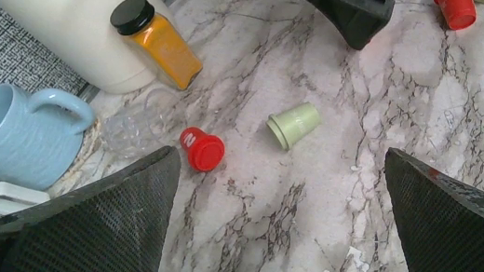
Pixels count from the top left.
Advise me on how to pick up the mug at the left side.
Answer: Grip it by its handle.
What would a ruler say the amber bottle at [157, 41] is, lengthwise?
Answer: 0.109 meters
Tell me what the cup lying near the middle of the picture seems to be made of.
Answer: It looks like it is made of plastic.
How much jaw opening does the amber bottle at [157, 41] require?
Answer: 0.039 meters
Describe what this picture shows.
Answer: A marble-patterned surface seen between dark gripper fingers holds a light blue mug, a clear cup, an orange bottle with a black cap, a pale green cup on its side and small red objects.
